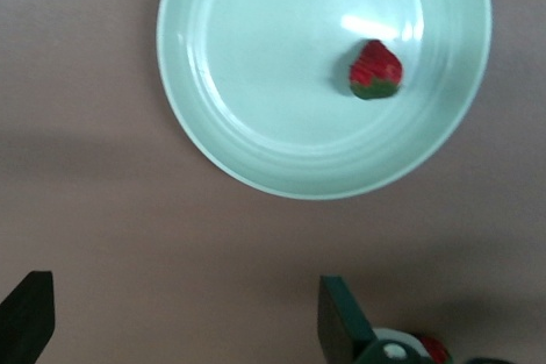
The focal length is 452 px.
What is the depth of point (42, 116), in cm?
30.2
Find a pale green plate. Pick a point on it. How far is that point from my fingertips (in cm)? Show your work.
Where the fingertips would meet: at (186, 299), depth: about 16.4 cm
Pale green plate: at (281, 55), depth: about 28.8 cm
Forward = object depth - fingertip depth = 28.8 - 16.4 = 12.4 cm
Right of the fingertips: about 5.3 cm
Down from the fingertips: about -11.0 cm
Straight-line distance = sqrt(forward^2 + right^2 + down^2) = sqrt(12.4^2 + 5.3^2 + (-11.0)^2) = 17.4 cm
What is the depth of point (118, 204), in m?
0.317
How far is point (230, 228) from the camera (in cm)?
32.2
